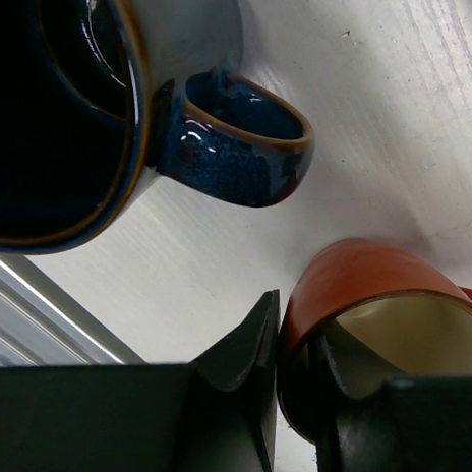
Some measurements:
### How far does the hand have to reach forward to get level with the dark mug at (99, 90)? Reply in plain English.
1.1 inches in the pointing direction.

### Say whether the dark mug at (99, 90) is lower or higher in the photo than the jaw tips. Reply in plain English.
The dark mug at (99, 90) is higher in the photo.

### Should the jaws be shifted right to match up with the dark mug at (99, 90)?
no

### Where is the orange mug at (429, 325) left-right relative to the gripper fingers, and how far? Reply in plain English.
Roughly 1.9 inches right for the orange mug at (429, 325).

